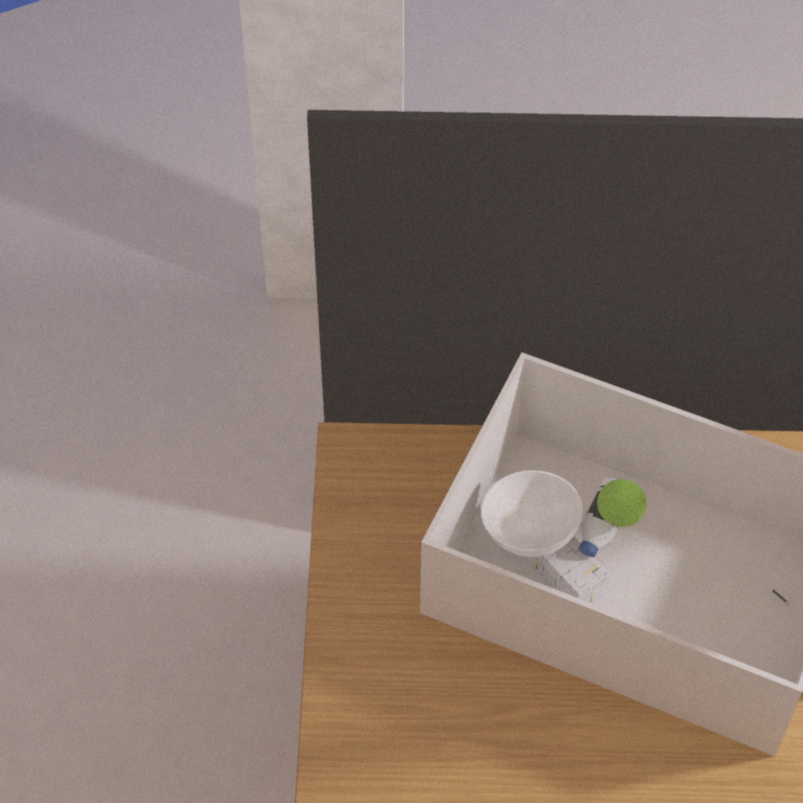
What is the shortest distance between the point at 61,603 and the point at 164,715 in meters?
0.350

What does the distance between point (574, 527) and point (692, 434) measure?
24.5 cm

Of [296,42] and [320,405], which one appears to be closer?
[296,42]

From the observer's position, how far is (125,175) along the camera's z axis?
14.546 feet

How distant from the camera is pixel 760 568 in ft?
9.521

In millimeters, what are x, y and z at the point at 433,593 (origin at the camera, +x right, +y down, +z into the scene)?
(50, 304, 2786)

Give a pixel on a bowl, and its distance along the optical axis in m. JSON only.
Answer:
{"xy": [531, 512], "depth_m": 2.878}

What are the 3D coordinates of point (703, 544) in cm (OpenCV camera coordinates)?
(50.3, 23.8, 292.9)

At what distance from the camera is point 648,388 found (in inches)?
131.87

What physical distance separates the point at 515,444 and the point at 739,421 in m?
0.601

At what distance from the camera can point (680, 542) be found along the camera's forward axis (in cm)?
293.1

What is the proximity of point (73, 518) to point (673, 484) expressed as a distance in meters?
1.461

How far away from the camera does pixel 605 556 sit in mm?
2916

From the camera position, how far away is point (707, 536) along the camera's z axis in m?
2.939

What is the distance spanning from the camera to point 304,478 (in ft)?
12.791

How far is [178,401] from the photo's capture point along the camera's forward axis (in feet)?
13.197

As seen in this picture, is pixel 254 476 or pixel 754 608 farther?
pixel 254 476

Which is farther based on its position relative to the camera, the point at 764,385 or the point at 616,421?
the point at 764,385
